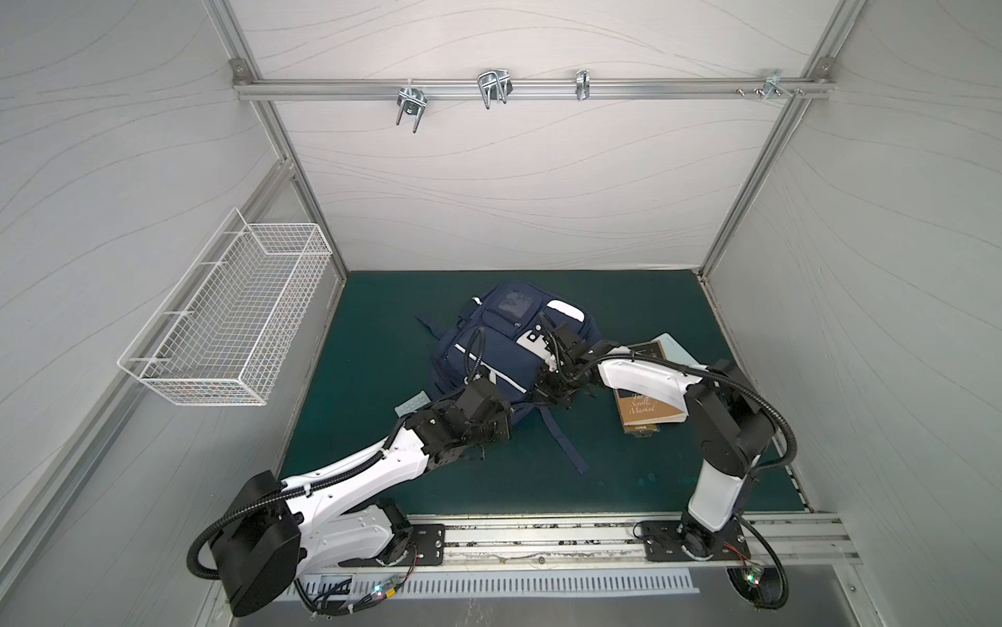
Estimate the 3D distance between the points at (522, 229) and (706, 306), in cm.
61.6
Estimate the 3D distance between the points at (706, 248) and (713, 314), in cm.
21.9
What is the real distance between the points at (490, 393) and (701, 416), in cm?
31.2
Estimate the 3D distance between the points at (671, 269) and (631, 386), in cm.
78.6
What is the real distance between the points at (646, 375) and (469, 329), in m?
0.56
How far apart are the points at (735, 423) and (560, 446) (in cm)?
45.7
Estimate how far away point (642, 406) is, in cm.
91.3
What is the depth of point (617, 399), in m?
0.94
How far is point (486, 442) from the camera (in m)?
0.71
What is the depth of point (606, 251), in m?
1.21
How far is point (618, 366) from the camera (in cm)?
63.7
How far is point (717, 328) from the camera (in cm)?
110.9
